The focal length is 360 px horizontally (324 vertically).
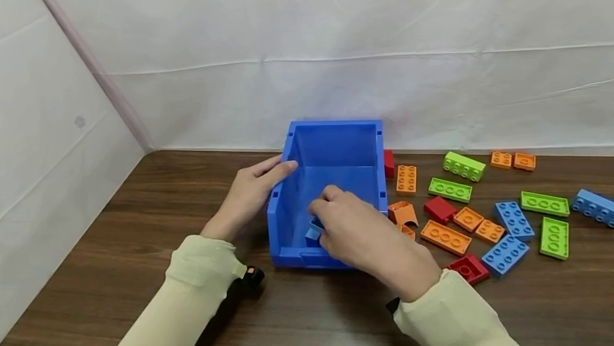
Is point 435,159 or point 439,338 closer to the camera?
point 439,338

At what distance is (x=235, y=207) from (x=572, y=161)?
579 mm

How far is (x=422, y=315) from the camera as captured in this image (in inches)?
12.62

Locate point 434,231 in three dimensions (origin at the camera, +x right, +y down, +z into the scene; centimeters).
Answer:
(18.7, 9.5, 52.8)

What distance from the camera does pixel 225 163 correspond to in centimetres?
70.9

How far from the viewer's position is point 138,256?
57.2 cm

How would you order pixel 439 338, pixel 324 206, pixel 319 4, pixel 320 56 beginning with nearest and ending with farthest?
pixel 439 338
pixel 324 206
pixel 319 4
pixel 320 56

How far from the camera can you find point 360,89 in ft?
1.912

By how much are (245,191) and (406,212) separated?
24.1 centimetres

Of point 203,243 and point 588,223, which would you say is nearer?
point 203,243

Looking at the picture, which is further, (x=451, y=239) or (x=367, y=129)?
(x=367, y=129)

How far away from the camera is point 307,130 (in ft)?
1.941

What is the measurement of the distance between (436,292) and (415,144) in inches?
14.93

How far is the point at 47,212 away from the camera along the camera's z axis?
54.4cm

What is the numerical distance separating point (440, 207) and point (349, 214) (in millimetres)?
237

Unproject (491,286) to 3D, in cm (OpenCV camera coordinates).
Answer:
(24.1, 16.3, 47.3)

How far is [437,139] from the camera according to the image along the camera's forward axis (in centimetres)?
63.1

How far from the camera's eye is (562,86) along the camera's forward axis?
0.526m

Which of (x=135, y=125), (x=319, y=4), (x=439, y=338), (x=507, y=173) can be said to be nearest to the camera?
(x=439, y=338)

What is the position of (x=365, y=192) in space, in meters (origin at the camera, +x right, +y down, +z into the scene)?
(0.099, 0.036, 0.613)

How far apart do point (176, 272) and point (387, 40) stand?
44.1 centimetres

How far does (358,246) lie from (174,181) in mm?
443

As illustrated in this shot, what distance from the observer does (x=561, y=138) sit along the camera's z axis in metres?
0.592
